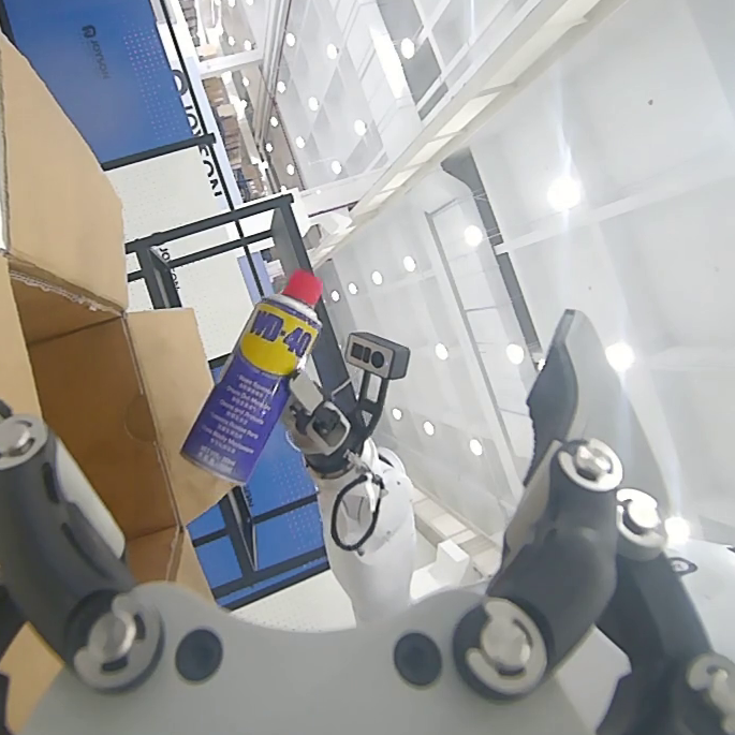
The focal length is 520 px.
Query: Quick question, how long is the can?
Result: Roughly 0.197 metres
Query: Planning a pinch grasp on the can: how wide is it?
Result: Roughly 0.055 metres
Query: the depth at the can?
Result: Roughly 0.439 metres
